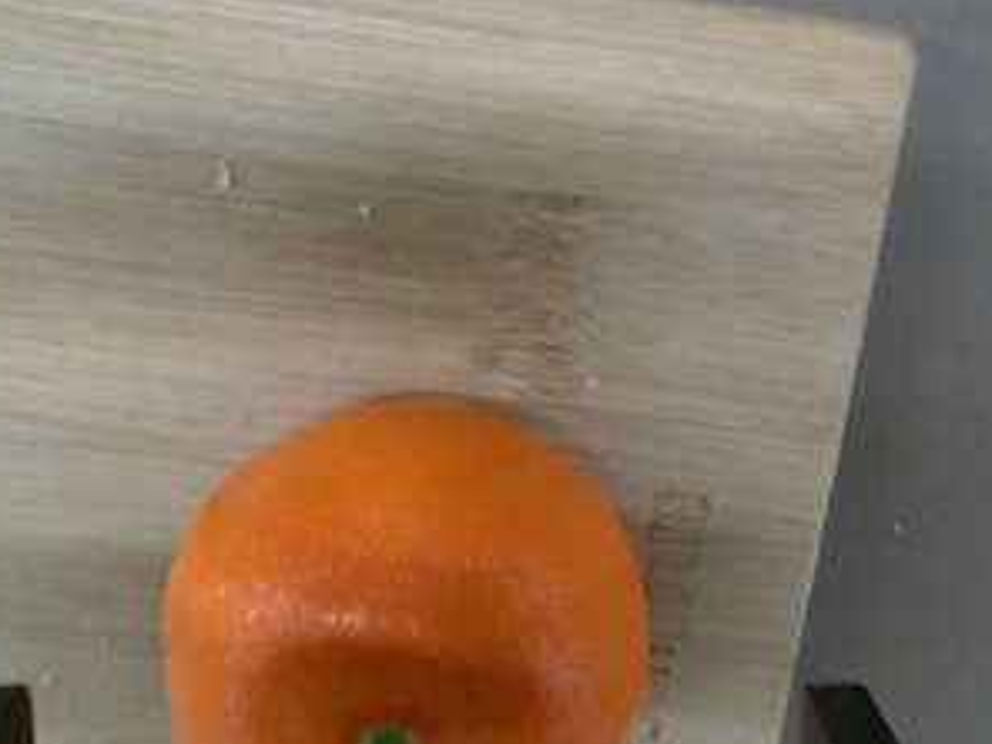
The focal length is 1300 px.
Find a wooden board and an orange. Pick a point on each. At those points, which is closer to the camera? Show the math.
Wooden board: pixel (92, 276), depth ≈ 21.9 cm
Orange: pixel (403, 648), depth ≈ 17.4 cm
Depths: 17.4 < 21.9
Closer: orange
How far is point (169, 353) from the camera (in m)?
0.222
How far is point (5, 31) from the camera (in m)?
0.210
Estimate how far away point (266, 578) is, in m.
0.181
